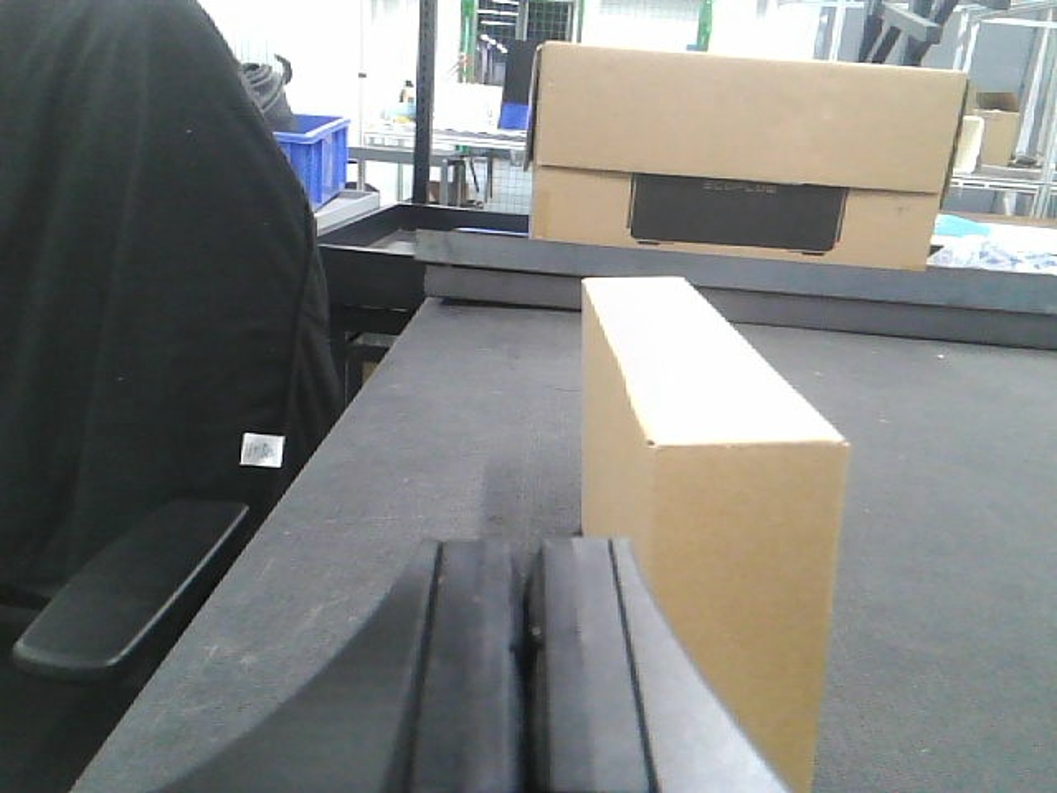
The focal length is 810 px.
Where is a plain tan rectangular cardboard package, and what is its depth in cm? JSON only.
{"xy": [714, 466], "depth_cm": 21.5}
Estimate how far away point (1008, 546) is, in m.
0.48
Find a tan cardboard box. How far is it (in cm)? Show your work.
Position in the image: (801, 161)
Opposite edges: (530, 140), (948, 171)
Span in pixels = sqrt((948 - 530)^2 + (171 - 140)^2) = 419 px
Actual span: about 46.9 cm
Distance = focal length * actual span / span in pixels = 810 * 46.9 / 419 = 90.7 cm
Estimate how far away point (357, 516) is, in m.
0.47
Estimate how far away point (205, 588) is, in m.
0.61
